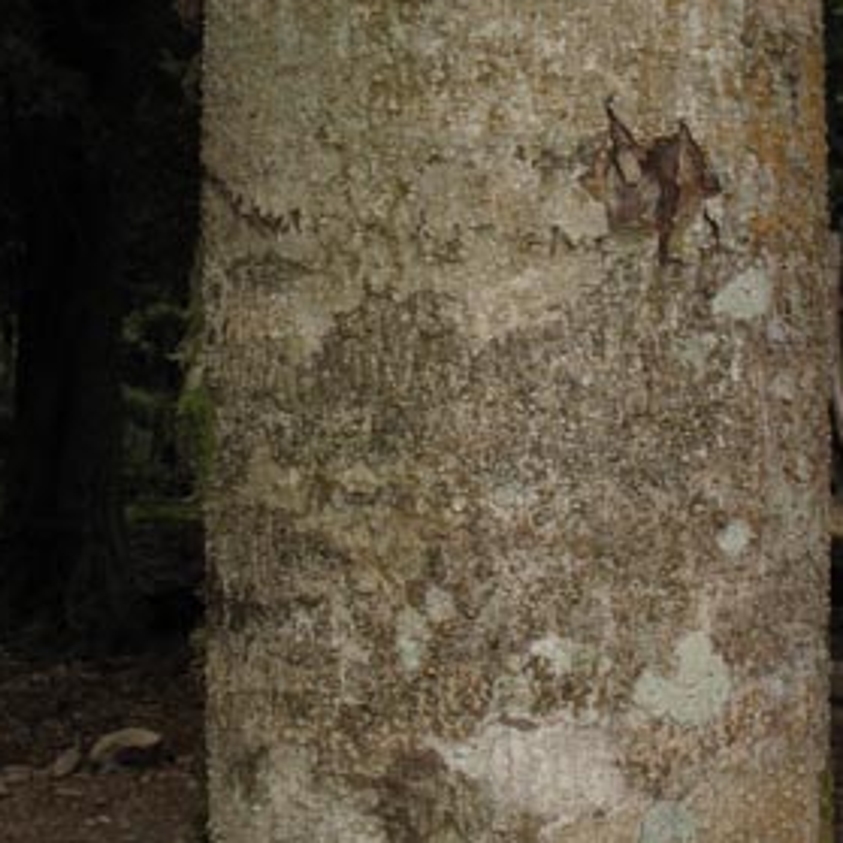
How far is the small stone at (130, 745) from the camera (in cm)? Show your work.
Opposite edges: (89, 750), (164, 742)
True size ≈ 34.8 cm
Apparent size = √((164 − 89)² + (750 − 742)²) = 75 px
Focal length ≈ 1590 px
Distance from the camera = focal length × true size ÷ apparent size = 1590 × 34.8 ÷ 75 = 737.8 cm
